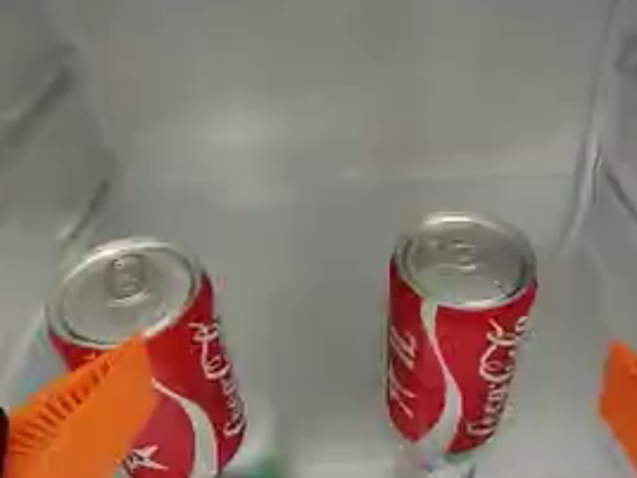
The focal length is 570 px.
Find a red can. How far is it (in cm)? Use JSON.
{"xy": [131, 288], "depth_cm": 20.6}
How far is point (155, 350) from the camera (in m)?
0.198
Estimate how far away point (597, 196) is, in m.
0.447
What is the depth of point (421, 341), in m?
0.216
